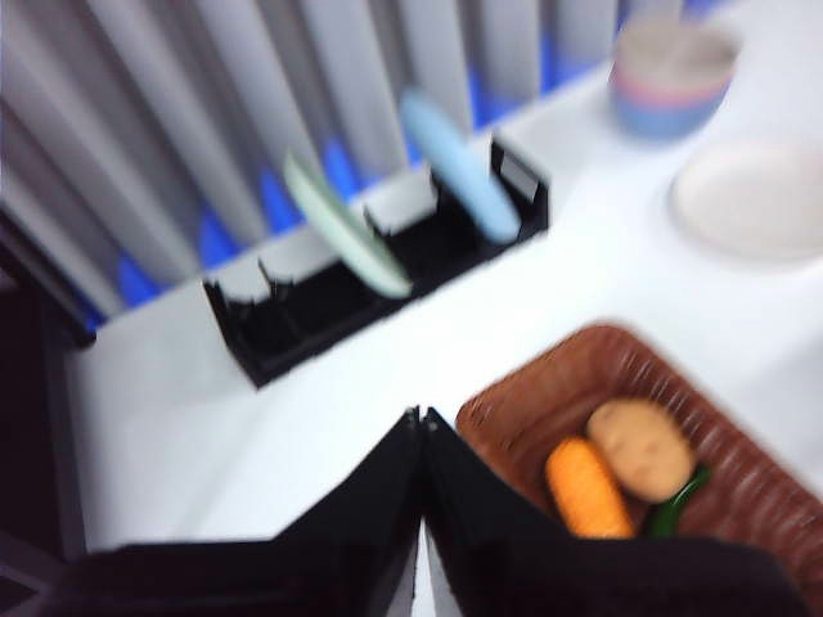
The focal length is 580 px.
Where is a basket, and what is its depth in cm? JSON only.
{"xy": [547, 370], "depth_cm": 54.8}
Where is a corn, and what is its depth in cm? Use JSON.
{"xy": [585, 489], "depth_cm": 46.7}
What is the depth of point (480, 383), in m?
0.617
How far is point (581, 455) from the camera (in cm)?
48.3
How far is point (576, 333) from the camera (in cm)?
55.2
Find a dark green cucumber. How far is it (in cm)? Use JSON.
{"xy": [678, 499], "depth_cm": 47.4}
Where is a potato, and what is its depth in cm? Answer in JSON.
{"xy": [639, 445], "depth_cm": 46.9}
